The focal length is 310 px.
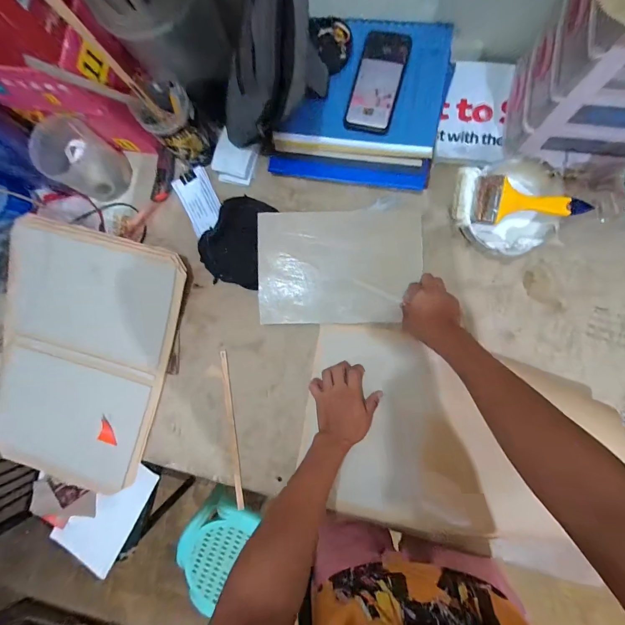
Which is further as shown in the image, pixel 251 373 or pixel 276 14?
pixel 251 373

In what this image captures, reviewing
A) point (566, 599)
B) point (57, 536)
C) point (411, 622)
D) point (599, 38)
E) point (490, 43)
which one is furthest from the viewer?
point (57, 536)

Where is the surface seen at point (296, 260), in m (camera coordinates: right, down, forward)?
(-0.029, -0.095, 0.579)

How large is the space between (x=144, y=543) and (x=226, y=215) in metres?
1.811

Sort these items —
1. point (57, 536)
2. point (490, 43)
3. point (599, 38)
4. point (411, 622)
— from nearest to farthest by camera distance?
1. point (599, 38)
2. point (411, 622)
3. point (490, 43)
4. point (57, 536)

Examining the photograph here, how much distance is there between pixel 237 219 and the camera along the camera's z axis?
1.920 feet

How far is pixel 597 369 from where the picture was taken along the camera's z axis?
52.8 cm

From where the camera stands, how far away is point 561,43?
410 millimetres

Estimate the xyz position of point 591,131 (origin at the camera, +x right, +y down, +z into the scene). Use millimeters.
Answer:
(412, -267, 464)

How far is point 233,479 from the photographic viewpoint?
1.951 ft

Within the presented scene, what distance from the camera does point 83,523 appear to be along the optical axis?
97.7cm

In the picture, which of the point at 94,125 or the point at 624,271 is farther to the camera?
the point at 94,125

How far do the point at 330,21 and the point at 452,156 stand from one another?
0.315 meters

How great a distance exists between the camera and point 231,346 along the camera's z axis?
23.84 inches

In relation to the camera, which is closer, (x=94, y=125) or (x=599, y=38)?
(x=599, y=38)

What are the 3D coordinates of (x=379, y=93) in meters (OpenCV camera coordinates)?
(0.113, -0.371, 0.534)

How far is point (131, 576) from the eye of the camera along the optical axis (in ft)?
5.130

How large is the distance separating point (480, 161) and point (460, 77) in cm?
16.3

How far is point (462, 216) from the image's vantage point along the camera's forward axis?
0.481 m

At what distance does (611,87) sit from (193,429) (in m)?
0.822

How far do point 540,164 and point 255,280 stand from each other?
19.67 inches

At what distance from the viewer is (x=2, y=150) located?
0.544 metres

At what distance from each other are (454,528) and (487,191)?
53.9 cm
